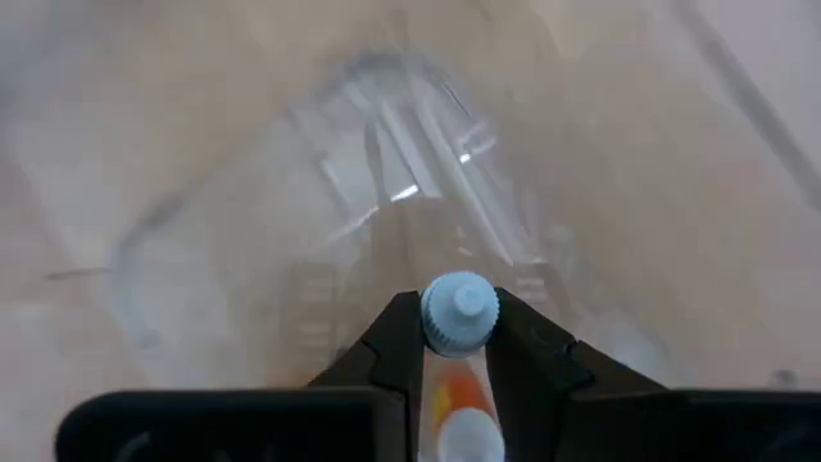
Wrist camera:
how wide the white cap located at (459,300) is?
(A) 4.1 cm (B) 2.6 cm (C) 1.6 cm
(C)
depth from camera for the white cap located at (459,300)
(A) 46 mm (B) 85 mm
(B)
